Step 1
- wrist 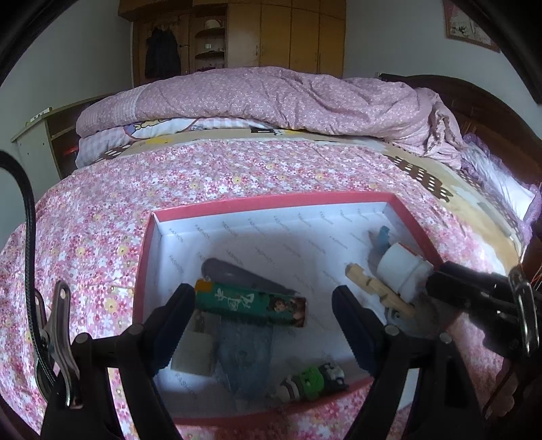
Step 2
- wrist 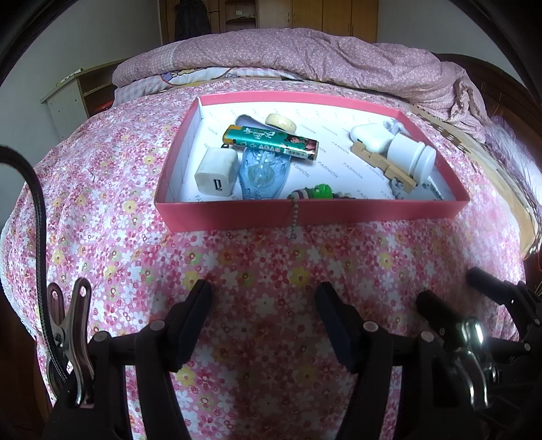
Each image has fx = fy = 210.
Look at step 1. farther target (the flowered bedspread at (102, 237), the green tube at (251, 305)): flowered bedspread
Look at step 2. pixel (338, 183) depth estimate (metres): 0.169
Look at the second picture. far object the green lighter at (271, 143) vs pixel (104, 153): pixel (104, 153)
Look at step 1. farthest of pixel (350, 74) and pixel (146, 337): pixel (350, 74)
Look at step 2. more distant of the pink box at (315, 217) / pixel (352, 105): pixel (352, 105)
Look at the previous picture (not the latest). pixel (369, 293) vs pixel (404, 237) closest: pixel (369, 293)
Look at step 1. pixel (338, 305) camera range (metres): 0.102
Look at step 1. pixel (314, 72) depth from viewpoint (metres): 2.183
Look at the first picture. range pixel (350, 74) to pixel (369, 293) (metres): 3.138
